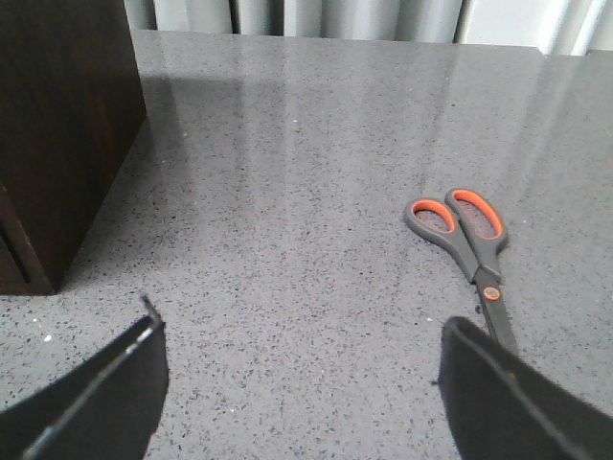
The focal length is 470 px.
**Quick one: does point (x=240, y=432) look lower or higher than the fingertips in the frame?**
lower

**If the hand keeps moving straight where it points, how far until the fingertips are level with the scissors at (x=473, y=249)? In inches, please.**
about 9.2in

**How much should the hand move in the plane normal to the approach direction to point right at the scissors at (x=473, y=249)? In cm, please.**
13.0cm to the right, 7.9cm down

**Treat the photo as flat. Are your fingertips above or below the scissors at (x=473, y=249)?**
below

